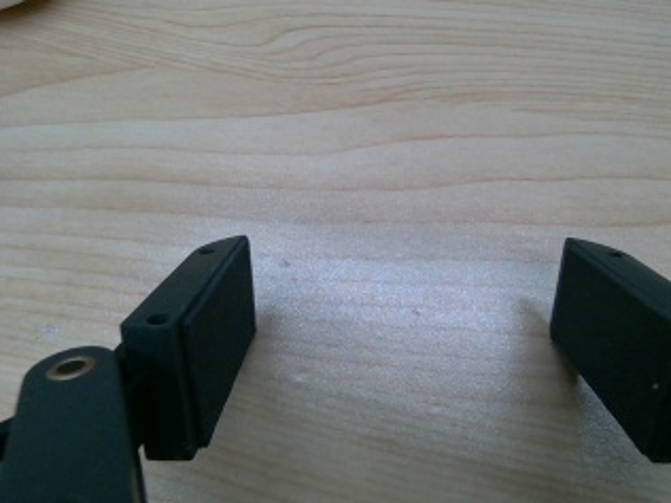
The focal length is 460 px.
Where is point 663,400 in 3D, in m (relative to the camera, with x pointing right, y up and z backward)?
(0.046, -0.021, -0.061)

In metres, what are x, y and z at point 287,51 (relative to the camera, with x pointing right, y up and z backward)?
(-0.015, 0.064, -0.148)

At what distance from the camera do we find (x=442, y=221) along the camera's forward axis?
0.376 feet

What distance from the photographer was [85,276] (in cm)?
11.3

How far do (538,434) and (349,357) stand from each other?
41mm

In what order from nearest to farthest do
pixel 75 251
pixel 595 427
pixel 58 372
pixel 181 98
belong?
pixel 58 372, pixel 595 427, pixel 75 251, pixel 181 98

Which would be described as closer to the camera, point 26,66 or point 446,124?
point 446,124

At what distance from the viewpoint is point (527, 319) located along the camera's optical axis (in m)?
0.101

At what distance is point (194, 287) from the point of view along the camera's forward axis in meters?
0.071

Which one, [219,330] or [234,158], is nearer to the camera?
[219,330]

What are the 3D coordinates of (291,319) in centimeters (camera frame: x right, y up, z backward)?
(-1.0, -1.5, -10.5)

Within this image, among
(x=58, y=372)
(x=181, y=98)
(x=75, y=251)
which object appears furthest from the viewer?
(x=181, y=98)

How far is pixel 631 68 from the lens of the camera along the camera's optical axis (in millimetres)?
138

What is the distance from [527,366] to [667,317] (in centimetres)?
3.9

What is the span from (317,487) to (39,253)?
87 mm

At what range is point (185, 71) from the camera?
146 mm

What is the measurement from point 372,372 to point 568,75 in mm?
110

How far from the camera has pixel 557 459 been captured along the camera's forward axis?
87mm

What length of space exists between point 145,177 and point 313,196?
46 mm

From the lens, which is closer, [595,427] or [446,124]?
[595,427]

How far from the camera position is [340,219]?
117 mm

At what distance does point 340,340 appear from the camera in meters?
0.102

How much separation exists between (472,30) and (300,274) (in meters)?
0.103
